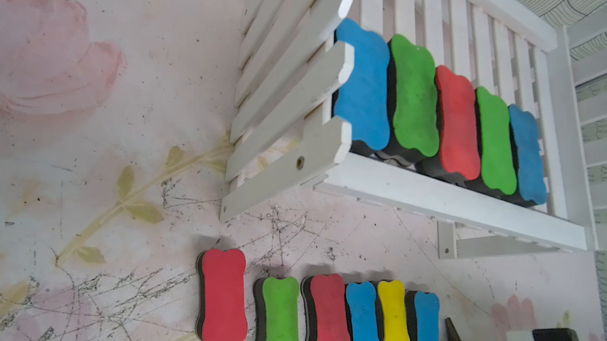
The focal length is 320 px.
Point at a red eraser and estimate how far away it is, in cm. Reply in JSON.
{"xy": [221, 266], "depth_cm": 25.8}
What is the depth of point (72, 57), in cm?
25.6
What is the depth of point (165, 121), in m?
0.279
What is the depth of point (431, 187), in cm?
19.8
